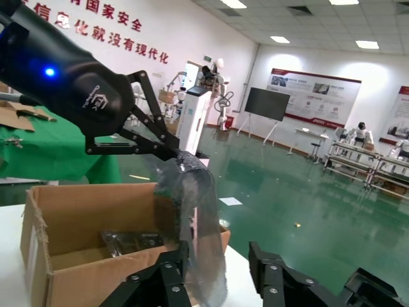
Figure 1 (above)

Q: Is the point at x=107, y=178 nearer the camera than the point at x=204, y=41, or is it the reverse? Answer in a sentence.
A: Comparing the point at x=107, y=178 with the point at x=204, y=41, the nearer to the camera is the point at x=107, y=178.
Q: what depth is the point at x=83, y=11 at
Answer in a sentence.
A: The camera sees the point at x=83, y=11 at a depth of 16.5 feet.
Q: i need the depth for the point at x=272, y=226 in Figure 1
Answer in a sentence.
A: Seen from the camera, the point at x=272, y=226 in Figure 1 lies at a depth of 8.5 feet.
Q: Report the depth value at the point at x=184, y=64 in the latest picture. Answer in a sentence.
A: The depth of the point at x=184, y=64 in the latest picture is 21.4 feet.
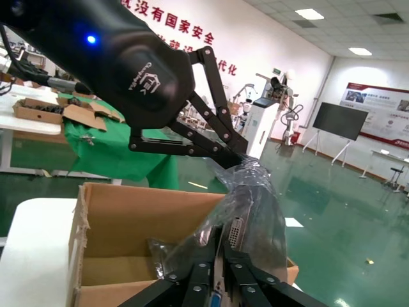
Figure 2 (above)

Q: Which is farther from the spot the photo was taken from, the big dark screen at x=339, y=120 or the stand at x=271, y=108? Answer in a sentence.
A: Of the big dark screen at x=339, y=120 and the stand at x=271, y=108, the one sitting further away is the big dark screen.
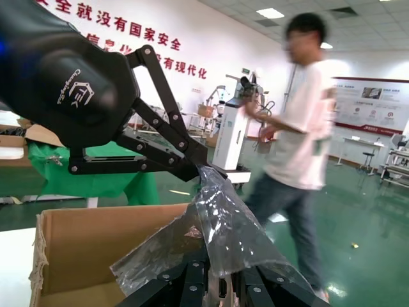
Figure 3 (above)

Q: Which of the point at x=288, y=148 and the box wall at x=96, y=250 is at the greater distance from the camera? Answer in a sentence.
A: Of the pair the point at x=288, y=148 and the box wall at x=96, y=250, the one farther out is the point at x=288, y=148.
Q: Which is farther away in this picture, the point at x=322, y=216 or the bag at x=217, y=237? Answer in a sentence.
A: Depth comparison of the point at x=322, y=216 and the bag at x=217, y=237: the farther is the point at x=322, y=216.
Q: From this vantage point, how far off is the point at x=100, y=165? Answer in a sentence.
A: The distance between the camera and the point at x=100, y=165 comes out to 0.6 feet.
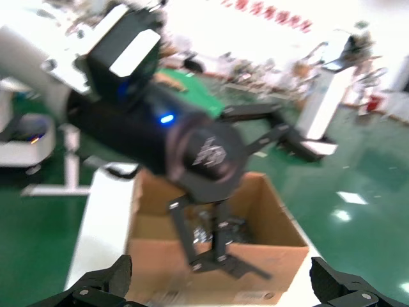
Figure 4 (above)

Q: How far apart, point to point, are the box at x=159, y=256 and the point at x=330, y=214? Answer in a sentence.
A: distance from the box at x=159, y=256 to the point at x=330, y=214 is roughly 7.2 feet
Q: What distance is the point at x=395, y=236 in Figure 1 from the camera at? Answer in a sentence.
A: The z-distance from the camera to the point at x=395, y=236 in Figure 1 is 10.2 feet.
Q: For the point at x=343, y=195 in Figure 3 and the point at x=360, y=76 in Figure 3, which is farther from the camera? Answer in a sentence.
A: Measured from the camera, the farther of the point at x=343, y=195 in Figure 3 and the point at x=360, y=76 in Figure 3 is the point at x=360, y=76 in Figure 3.
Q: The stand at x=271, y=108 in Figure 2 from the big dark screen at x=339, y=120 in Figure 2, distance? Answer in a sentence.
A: As the crow flies, the stand at x=271, y=108 in Figure 2 to the big dark screen at x=339, y=120 in Figure 2 is 13.2 feet.
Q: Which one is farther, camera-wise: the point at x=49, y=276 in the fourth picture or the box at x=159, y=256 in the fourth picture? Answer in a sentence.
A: Of the pair the point at x=49, y=276 in the fourth picture and the box at x=159, y=256 in the fourth picture, the one farther out is the point at x=49, y=276 in the fourth picture.
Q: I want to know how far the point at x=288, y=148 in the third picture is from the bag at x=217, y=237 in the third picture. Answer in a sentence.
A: The direct distance between the point at x=288, y=148 in the third picture and the bag at x=217, y=237 in the third picture works out to 4.2 feet.
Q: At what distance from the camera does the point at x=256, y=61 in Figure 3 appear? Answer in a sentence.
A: The point at x=256, y=61 in Figure 3 lies at roughly 22.2 feet from the camera.
